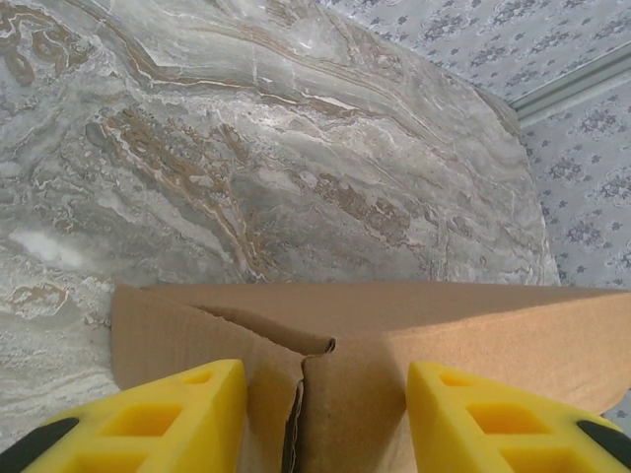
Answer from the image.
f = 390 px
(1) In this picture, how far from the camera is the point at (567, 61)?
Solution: About 60.1 centimeters.
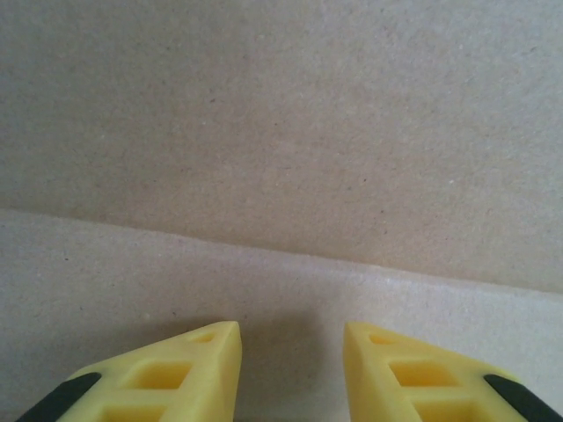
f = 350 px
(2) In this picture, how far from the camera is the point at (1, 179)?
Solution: About 8.0 centimeters.
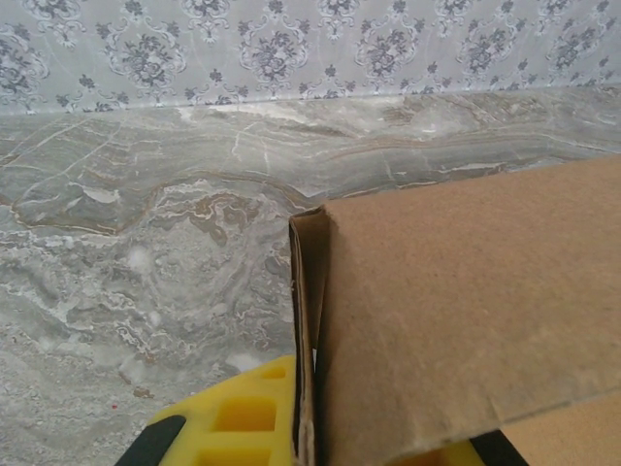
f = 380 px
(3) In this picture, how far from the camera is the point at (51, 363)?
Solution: About 21.9 centimeters.
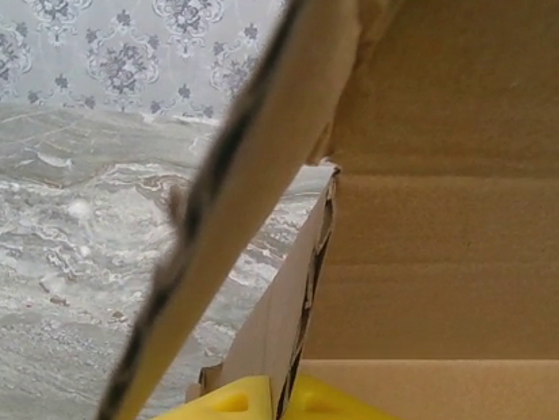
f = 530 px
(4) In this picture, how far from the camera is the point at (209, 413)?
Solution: About 7.5 centimeters.
